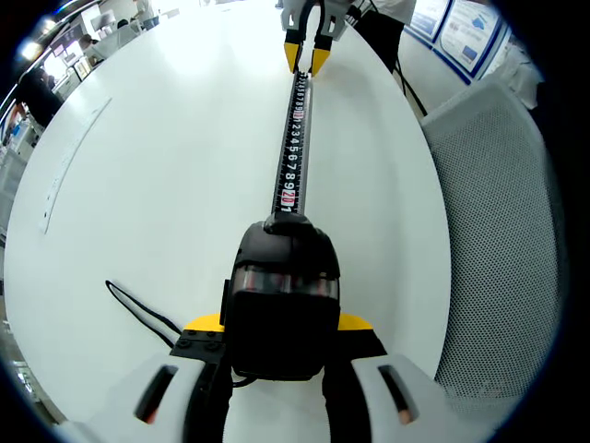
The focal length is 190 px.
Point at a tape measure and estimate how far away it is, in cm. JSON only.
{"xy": [291, 171], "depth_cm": 15.8}
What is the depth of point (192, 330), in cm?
7.5
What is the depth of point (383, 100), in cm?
22.7
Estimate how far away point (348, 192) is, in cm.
16.8
